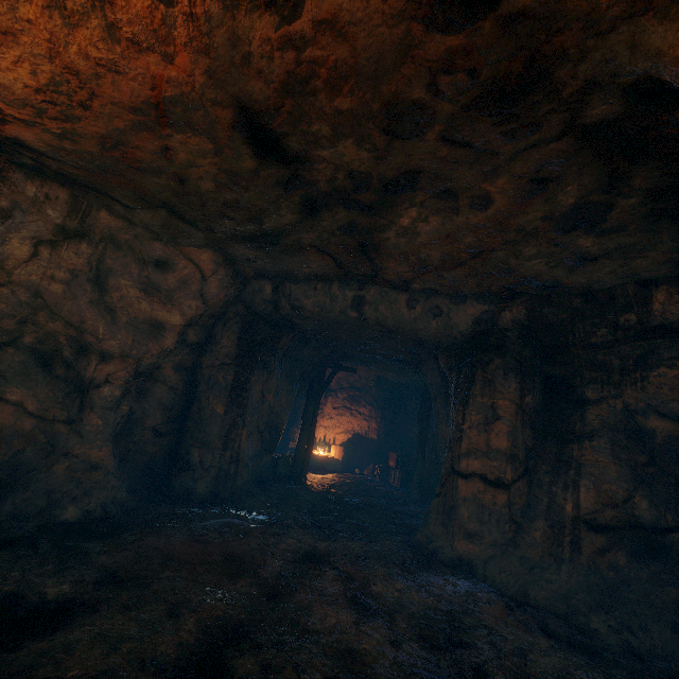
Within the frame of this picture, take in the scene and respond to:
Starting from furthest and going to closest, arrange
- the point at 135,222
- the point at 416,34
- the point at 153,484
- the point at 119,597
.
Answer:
the point at 153,484 > the point at 135,222 > the point at 119,597 > the point at 416,34

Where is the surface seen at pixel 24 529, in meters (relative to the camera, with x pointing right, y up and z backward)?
(-4.33, -2.62, -4.67)

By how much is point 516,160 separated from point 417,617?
5546 mm

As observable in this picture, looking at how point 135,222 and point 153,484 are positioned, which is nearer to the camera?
point 135,222

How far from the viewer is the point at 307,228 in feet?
18.5

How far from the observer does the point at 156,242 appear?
20.3 ft

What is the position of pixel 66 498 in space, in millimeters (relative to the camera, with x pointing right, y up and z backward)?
(-4228, -2455, -5254)

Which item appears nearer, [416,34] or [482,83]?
[416,34]

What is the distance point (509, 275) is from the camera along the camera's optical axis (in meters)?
5.91

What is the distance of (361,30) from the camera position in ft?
7.80

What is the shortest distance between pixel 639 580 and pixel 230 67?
8.77m

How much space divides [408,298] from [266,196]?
3.99m

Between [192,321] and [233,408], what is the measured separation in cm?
226

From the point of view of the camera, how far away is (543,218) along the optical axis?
4.39 metres

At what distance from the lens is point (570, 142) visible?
3.25 meters

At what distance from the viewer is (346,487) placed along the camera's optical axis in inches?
474

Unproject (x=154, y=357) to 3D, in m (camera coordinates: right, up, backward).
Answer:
(-3.77, -0.36, -6.91)

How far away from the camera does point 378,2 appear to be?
2.23 m

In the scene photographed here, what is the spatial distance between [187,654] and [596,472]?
6406 mm

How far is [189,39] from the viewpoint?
2473 millimetres

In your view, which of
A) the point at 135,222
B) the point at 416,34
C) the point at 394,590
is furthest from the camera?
the point at 135,222

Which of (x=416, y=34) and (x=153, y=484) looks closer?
(x=416, y=34)

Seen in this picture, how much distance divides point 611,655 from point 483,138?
21.0 ft
